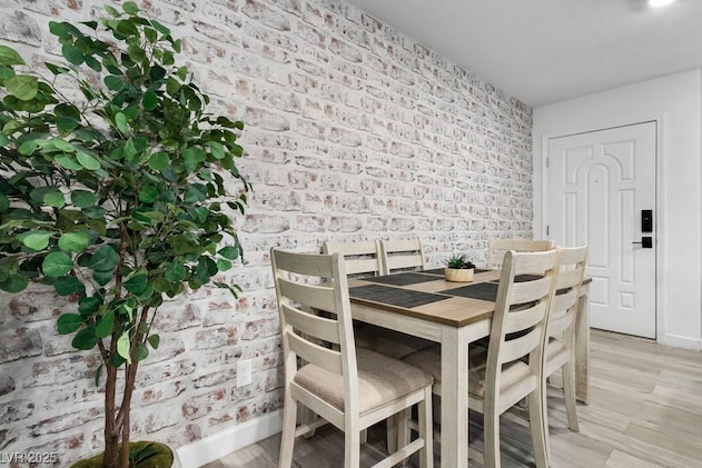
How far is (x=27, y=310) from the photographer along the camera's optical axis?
4.08 ft

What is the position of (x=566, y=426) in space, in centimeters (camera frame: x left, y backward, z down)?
(-119, -195, 106)

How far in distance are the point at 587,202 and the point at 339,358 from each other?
3.83 metres

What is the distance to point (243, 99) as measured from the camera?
181cm

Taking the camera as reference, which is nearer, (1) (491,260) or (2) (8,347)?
(2) (8,347)

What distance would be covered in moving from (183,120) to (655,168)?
422cm

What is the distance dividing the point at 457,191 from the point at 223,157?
2.56 metres

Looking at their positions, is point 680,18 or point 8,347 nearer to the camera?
point 8,347

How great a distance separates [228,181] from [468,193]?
235 centimetres

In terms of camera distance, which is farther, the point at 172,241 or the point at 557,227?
the point at 557,227

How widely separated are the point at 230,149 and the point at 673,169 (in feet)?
13.4

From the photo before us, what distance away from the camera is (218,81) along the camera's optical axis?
1718 mm

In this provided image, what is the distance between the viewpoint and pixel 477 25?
2.57m

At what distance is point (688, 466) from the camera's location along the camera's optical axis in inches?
64.7

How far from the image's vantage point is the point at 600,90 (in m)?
3.76

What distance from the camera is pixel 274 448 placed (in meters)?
1.78

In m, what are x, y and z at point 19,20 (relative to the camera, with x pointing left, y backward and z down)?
(1.17, -1.24, -0.75)

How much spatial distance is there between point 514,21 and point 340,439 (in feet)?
9.69

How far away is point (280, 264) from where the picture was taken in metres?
1.41

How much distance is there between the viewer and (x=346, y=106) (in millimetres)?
2309

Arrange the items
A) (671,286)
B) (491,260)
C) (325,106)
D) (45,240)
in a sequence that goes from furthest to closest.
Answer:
(671,286), (491,260), (325,106), (45,240)

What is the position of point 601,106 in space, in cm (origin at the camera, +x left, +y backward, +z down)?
(-268, -379, -137)

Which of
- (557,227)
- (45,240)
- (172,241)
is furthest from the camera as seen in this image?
(557,227)
